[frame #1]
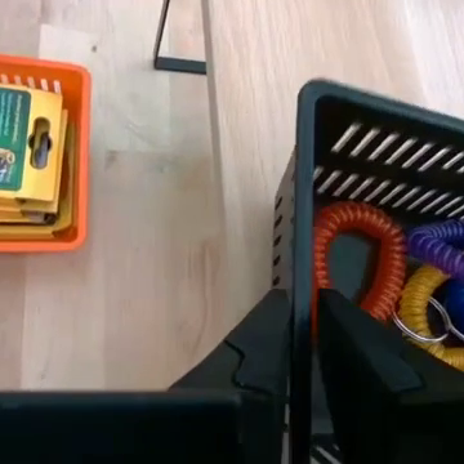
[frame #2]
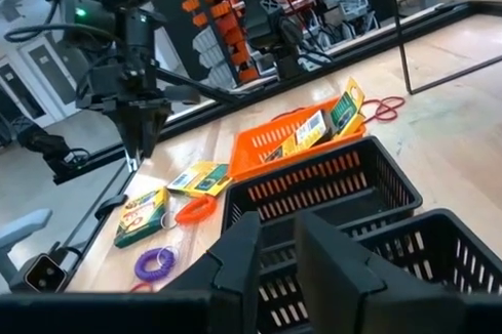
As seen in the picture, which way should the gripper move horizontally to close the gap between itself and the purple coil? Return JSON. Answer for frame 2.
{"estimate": "left"}

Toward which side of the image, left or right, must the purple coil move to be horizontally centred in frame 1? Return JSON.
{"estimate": "left"}

